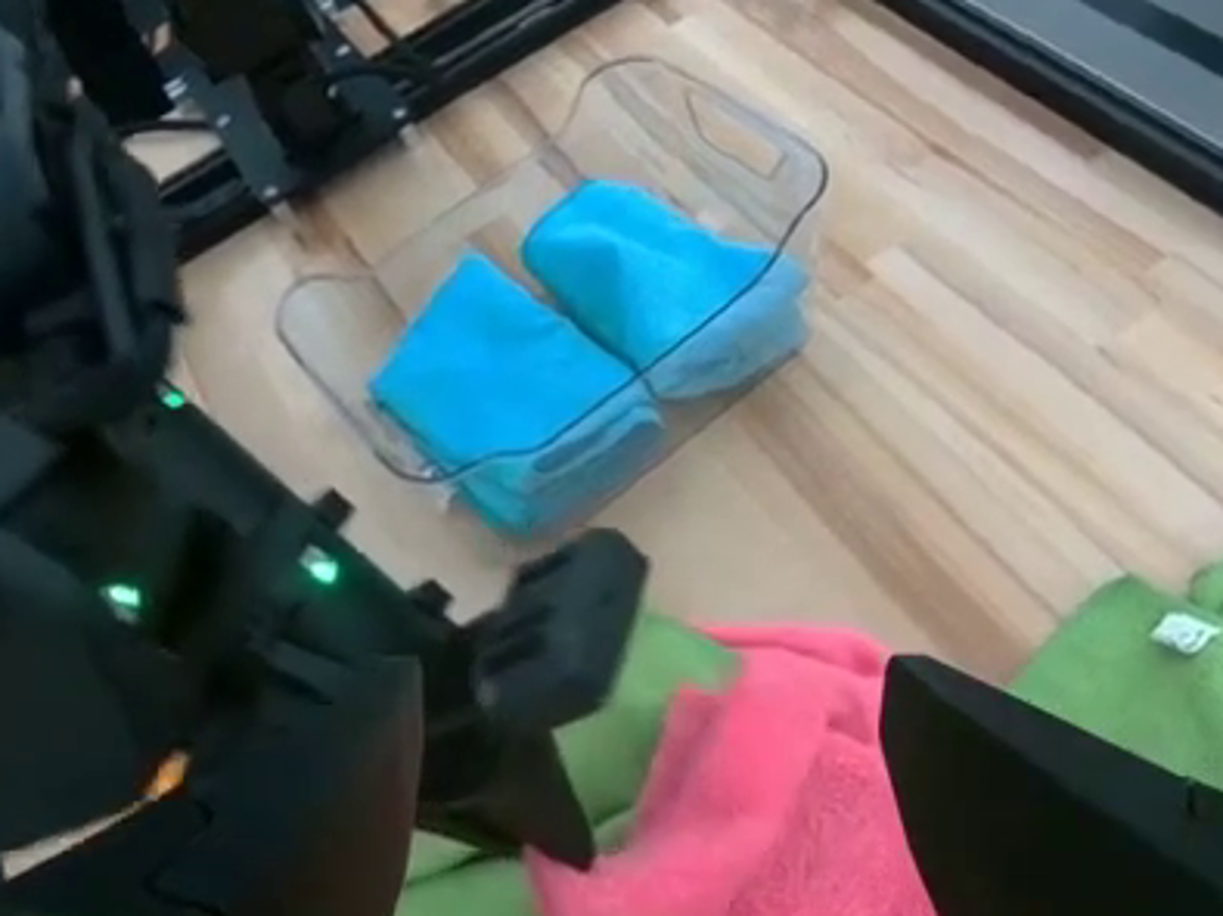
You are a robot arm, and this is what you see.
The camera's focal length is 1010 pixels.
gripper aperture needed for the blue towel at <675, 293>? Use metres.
0.084 m, roughly.
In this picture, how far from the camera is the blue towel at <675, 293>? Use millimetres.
520 mm.
